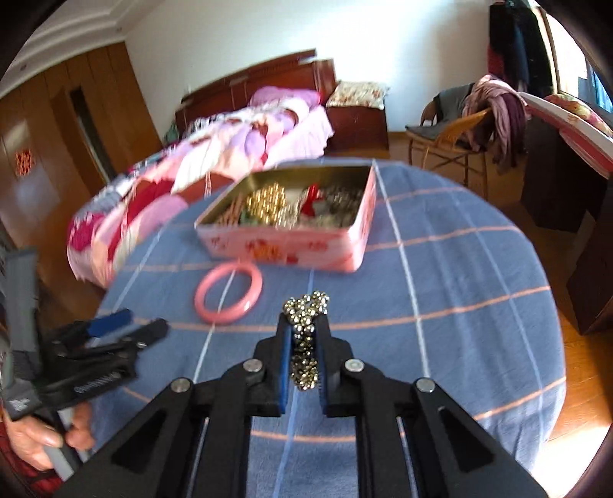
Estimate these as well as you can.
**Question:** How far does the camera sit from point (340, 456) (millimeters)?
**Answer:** 106 millimeters

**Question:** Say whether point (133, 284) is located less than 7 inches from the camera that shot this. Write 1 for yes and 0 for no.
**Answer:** 0

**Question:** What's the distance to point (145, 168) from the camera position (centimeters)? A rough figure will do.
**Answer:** 116 centimeters

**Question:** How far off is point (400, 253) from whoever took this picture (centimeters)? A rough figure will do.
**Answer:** 22 centimeters

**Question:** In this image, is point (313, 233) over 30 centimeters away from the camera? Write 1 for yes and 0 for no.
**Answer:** 0

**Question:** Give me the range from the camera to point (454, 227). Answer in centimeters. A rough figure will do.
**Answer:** 21 centimeters

